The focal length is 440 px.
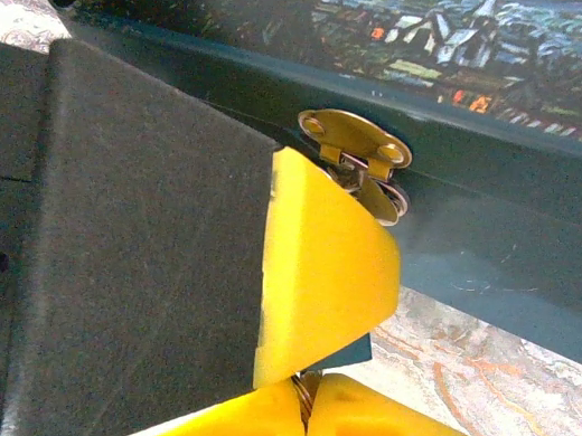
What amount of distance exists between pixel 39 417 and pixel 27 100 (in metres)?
0.045

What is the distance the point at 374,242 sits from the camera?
0.083 metres

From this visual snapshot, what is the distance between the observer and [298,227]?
0.213ft

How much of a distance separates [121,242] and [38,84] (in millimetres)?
29

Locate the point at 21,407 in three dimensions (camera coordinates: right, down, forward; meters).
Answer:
(-0.034, 0.024, 0.054)

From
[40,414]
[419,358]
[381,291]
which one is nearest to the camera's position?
[40,414]

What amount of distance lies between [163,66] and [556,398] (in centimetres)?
16.7

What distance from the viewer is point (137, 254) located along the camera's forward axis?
0.190 ft

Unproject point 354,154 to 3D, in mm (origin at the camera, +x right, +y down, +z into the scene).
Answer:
(13, -13, 89)

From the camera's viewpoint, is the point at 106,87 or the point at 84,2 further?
the point at 84,2

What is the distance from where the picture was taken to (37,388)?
0.055m

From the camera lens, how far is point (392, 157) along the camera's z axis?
84mm

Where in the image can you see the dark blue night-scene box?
[524, 189]

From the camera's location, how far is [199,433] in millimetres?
68

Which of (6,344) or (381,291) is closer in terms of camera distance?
(6,344)

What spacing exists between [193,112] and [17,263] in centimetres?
3.3

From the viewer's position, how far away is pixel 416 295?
17.3 cm

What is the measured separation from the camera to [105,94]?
0.195 feet

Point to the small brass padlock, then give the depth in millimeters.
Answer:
[356,161], 89 millimeters
